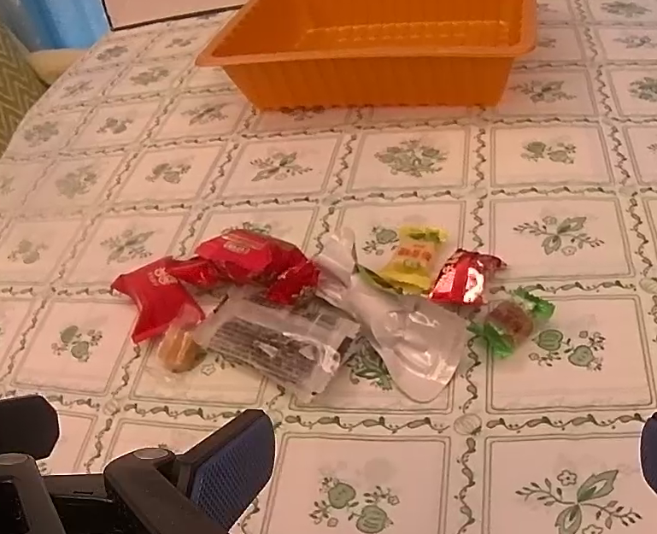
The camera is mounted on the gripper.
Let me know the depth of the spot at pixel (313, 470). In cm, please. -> I'd estimate 30.0 centimetres.
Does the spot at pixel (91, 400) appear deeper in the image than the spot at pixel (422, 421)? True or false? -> true
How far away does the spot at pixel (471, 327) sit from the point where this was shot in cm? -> Around 33.1 centimetres.
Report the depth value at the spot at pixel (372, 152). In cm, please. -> Its depth is about 47.8 centimetres.
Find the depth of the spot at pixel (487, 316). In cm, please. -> Maybe 32.4 centimetres.
